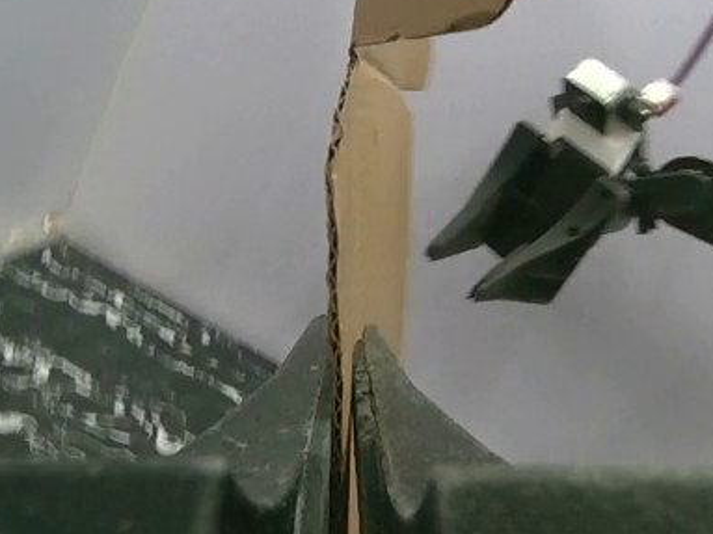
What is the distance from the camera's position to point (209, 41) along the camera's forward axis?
87.4 cm

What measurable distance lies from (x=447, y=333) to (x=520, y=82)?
1.001 ft

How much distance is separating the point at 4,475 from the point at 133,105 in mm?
949

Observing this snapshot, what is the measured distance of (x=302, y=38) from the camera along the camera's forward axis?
84.7 cm

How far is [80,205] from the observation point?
971mm

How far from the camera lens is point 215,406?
2.445 ft

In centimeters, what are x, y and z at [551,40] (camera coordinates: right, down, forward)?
(20.9, -24.3, 77.2)

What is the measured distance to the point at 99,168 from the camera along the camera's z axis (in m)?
0.951

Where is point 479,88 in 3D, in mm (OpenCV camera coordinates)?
(136, -199, 805)

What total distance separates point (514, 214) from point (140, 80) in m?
0.566

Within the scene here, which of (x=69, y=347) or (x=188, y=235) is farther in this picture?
(x=188, y=235)

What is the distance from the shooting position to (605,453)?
0.894 metres

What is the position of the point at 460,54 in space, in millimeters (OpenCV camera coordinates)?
(115, -235, 801)

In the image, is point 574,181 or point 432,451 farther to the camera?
point 574,181

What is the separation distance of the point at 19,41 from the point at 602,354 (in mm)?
720

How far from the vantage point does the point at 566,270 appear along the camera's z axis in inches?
20.47

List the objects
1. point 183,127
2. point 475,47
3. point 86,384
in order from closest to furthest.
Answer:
point 86,384, point 475,47, point 183,127

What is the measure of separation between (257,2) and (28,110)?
0.286 m

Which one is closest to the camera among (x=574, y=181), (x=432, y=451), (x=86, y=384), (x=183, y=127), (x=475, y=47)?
(x=432, y=451)

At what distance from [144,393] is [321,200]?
1.027 ft

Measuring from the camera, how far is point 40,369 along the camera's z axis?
2.222 feet

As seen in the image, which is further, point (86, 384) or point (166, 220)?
point (166, 220)

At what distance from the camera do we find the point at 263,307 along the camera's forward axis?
93.7cm
